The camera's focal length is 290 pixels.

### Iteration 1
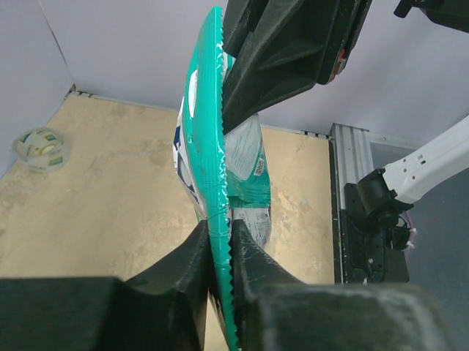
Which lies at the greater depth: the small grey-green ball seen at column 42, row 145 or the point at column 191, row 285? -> small grey-green ball seen at column 42, row 145
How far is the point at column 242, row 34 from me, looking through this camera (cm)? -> 13.4
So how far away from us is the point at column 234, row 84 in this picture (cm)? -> 13.1

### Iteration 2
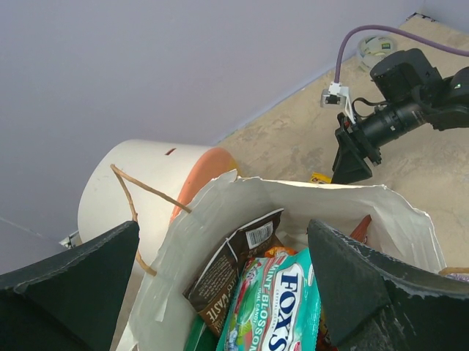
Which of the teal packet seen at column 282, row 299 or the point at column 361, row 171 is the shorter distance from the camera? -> teal packet seen at column 282, row 299

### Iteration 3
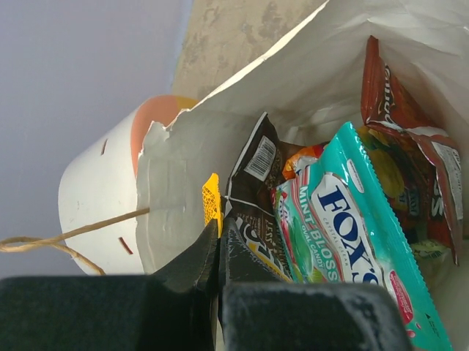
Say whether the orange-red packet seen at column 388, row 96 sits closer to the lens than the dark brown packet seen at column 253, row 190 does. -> Yes
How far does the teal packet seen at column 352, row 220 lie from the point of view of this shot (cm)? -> 19.1

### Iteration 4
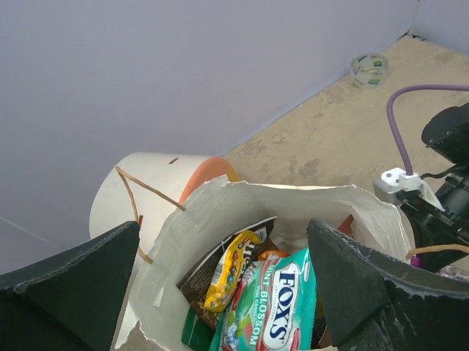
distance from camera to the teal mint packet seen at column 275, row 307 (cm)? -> 32.9
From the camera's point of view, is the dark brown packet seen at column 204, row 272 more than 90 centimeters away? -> No
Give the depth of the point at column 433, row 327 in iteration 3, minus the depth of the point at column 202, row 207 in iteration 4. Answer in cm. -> -21.2
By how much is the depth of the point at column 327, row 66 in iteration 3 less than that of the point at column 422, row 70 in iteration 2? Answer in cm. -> 17.1
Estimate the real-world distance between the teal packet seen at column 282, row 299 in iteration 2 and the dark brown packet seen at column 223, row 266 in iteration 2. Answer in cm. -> 9.1
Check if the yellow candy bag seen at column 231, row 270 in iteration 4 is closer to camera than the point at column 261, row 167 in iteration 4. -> Yes
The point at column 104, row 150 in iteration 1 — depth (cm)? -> 66.2
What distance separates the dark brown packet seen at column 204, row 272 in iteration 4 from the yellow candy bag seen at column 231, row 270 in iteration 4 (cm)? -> 3.7
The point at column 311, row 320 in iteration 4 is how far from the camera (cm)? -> 28.9
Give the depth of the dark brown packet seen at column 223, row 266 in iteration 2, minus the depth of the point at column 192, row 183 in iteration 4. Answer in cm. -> -6.2
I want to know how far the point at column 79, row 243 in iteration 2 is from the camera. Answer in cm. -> 67.8
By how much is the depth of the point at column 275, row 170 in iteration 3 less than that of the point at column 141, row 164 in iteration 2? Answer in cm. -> 10.3
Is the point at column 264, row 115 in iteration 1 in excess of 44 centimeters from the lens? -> Yes
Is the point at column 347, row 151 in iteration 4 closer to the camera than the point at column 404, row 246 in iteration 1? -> No
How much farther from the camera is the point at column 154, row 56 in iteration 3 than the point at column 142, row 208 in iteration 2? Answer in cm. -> 18.3
